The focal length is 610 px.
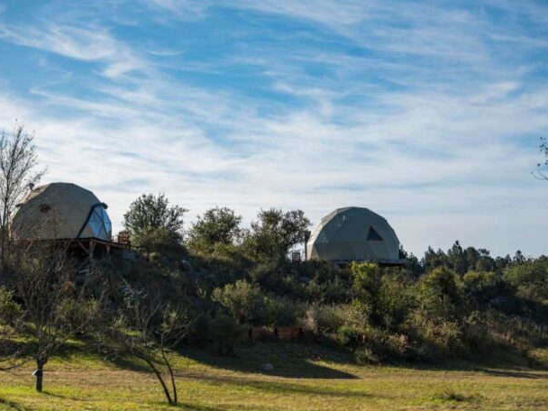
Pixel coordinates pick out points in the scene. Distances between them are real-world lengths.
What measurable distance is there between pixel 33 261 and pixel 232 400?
9.54 metres

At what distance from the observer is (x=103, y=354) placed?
21507 mm

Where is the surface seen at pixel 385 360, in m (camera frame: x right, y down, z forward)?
(4.69, 6.56, 25.61)

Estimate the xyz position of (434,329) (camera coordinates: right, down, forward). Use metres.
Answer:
(7.73, 5.96, 29.19)

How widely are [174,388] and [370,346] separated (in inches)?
556

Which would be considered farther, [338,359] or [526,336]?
[526,336]

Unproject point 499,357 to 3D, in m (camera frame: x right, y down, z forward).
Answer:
(10.44, 7.03, 28.06)

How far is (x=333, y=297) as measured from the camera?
37196 millimetres

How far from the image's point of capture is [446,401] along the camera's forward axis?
15.3 meters

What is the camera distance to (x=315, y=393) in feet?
55.2

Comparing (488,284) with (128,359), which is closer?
(128,359)

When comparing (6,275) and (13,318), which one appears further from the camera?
(6,275)

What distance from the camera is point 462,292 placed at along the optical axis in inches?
1429

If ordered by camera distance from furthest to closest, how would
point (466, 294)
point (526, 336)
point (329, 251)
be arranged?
point (329, 251), point (466, 294), point (526, 336)

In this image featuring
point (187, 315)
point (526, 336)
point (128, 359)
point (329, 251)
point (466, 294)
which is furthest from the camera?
point (329, 251)

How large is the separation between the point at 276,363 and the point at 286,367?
1.88 ft

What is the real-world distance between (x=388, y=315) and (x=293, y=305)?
4940 mm

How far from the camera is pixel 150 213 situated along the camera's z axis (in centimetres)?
5674

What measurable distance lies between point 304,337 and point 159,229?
18.5 metres

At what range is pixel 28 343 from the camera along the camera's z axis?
20943 mm

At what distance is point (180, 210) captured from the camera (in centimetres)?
5754

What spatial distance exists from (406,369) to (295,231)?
112 ft

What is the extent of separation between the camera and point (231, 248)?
45338mm
